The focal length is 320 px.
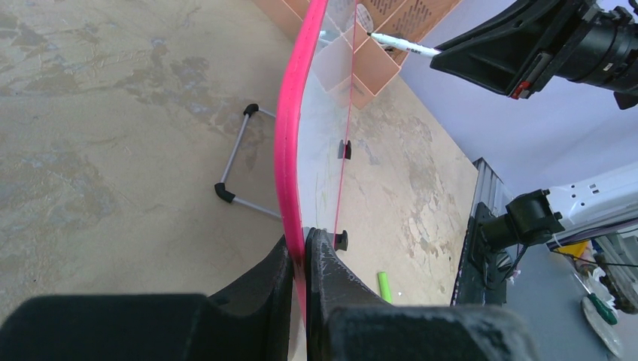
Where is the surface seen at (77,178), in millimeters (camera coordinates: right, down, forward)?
(-212, -4, 275)

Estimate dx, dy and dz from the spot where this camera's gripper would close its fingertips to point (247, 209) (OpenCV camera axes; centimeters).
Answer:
(-7.9, 0.4, 21.8)

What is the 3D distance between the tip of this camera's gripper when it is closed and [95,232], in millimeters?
216

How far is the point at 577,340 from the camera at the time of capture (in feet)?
2.388

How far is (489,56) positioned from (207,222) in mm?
324

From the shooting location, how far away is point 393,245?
498mm

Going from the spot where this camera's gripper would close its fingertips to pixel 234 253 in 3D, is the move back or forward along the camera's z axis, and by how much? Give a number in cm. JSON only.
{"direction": "forward", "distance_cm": 18.3}

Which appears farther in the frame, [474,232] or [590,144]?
[590,144]

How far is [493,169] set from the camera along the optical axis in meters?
0.898

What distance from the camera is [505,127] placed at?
826 mm

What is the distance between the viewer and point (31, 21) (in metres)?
0.312

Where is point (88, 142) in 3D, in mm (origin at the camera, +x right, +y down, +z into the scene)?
(-216, -38, 293)

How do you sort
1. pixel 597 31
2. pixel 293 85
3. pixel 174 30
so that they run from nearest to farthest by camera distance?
pixel 293 85 → pixel 597 31 → pixel 174 30

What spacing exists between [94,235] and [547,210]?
2.149 ft

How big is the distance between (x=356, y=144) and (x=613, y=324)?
2.779ft

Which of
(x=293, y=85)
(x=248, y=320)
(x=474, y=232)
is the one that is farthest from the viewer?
(x=474, y=232)

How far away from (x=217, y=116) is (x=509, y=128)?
29.35 inches

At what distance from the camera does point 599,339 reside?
2.652ft

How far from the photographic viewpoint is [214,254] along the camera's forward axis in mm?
319

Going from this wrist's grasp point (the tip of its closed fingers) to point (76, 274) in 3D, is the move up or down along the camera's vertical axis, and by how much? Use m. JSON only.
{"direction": "down", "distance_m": 0.044}

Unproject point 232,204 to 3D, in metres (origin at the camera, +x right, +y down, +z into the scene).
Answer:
(-0.100, 0.023, 0.356)

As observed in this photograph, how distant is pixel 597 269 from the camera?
0.865m

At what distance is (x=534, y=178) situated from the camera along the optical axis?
864 mm

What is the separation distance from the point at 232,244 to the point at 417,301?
0.957 ft

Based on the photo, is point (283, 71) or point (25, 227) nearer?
point (25, 227)

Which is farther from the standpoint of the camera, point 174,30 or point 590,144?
point 590,144

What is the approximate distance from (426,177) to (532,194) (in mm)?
190
